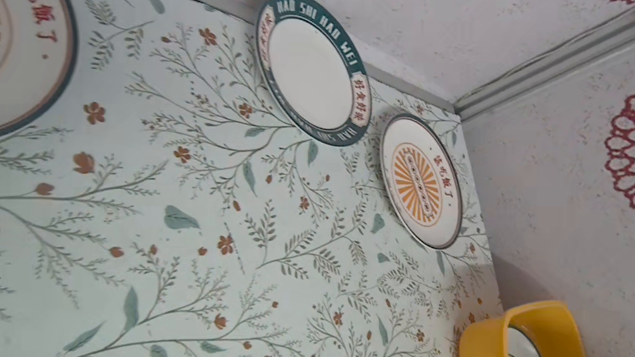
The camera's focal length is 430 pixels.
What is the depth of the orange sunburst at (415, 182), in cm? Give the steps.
Physical span ≈ 10.9 cm
Edge pixels: (403, 144), (429, 224)
Apparent span = √((429 - 403)² + (224 - 144)²) = 84 px
Depth = focal length × physical span / apparent span = 430 × 10.9 / 84 = 55.8 cm
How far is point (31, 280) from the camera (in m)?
0.27
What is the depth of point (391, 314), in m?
0.49
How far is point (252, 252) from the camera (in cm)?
39.0
